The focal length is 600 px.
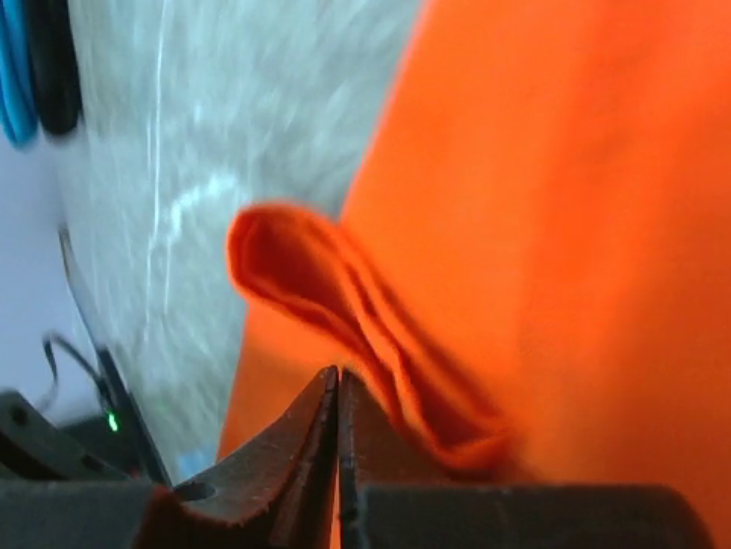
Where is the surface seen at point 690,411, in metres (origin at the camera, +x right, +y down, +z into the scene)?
(0.042, 0.018, 0.077)

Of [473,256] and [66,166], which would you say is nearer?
[473,256]

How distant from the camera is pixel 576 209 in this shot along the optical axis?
3.41 inches

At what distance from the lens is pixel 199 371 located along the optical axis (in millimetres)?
298

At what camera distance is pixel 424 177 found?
113 millimetres

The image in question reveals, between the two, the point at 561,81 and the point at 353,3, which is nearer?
the point at 561,81

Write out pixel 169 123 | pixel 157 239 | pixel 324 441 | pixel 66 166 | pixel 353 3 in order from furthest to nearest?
1. pixel 66 166
2. pixel 157 239
3. pixel 169 123
4. pixel 353 3
5. pixel 324 441

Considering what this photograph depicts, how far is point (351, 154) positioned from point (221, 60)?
77mm

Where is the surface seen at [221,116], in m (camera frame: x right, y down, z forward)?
(-0.047, -0.052, 0.198)

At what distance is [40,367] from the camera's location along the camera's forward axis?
0.79 meters

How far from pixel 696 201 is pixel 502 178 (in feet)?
0.10

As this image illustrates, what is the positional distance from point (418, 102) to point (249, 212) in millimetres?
65

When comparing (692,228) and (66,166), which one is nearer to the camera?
(692,228)

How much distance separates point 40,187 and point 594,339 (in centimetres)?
70.9

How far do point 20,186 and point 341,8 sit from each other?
64.6cm

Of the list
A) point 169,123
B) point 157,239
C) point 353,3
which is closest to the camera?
point 353,3

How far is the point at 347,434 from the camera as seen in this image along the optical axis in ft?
0.32

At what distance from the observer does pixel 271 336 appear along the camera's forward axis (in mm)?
179

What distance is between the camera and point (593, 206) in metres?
0.08

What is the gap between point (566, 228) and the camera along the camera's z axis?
8.9 centimetres

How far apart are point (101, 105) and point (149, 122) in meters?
0.11

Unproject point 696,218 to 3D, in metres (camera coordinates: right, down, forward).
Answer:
(0.040, -0.007, 0.073)

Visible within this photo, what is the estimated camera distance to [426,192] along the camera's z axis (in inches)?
4.45
